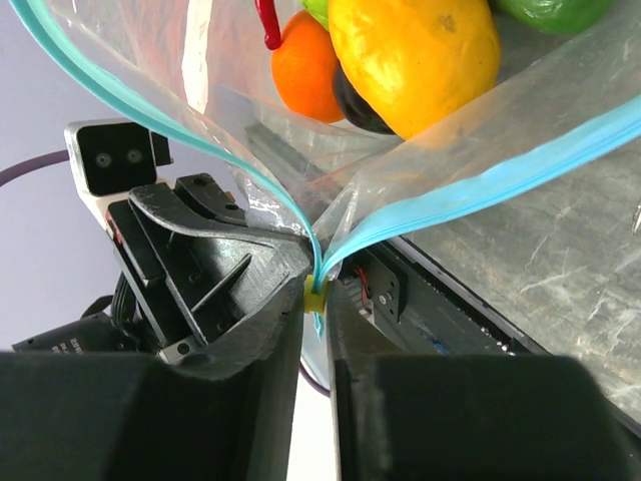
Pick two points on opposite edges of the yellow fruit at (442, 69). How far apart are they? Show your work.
Physical span ≈ 6.1 cm
Opposite edges: (344, 69), (498, 69)
Span in pixels = 498 - 344 = 154 px
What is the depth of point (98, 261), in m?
0.606
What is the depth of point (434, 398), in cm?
3.2
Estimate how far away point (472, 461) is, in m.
0.029
